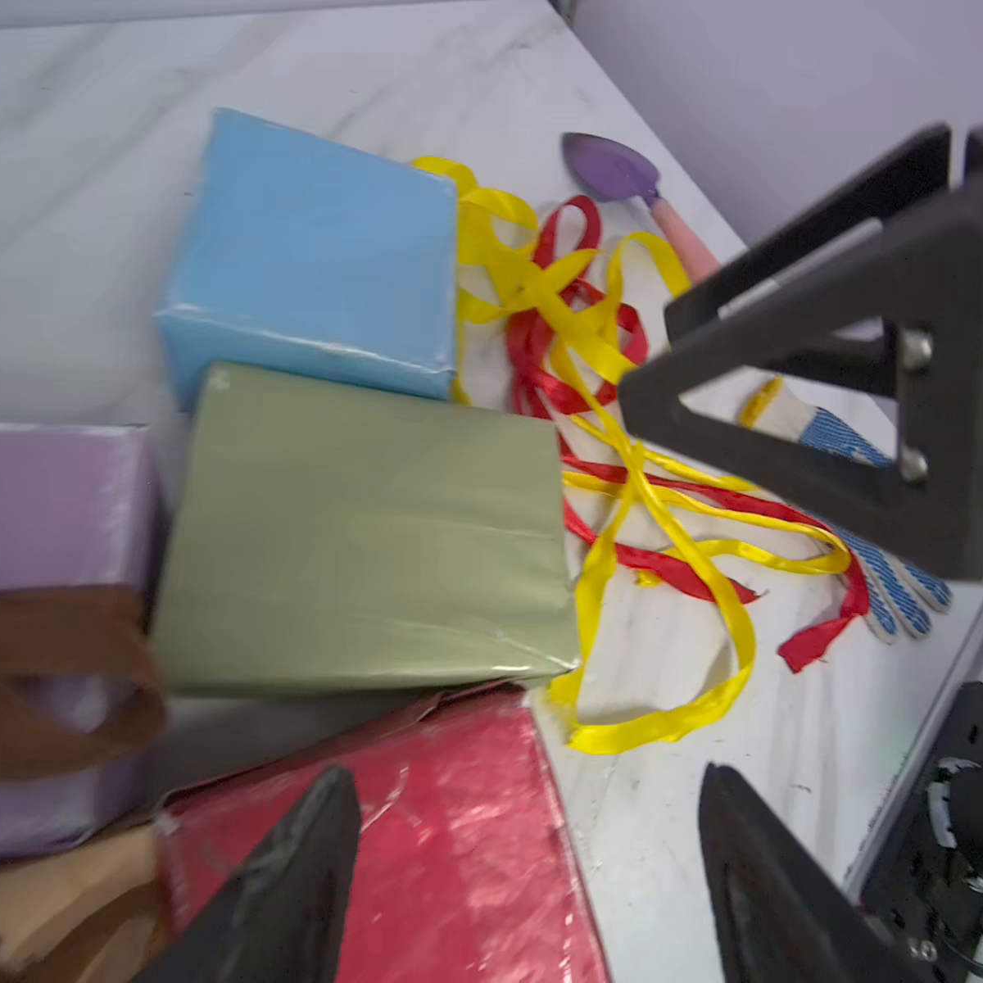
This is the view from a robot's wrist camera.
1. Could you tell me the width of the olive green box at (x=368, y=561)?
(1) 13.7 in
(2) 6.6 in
(2)
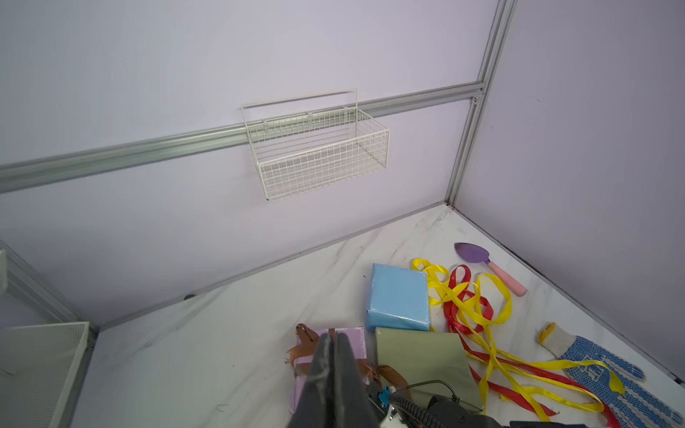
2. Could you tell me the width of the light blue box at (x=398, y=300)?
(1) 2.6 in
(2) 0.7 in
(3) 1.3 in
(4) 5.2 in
(4)
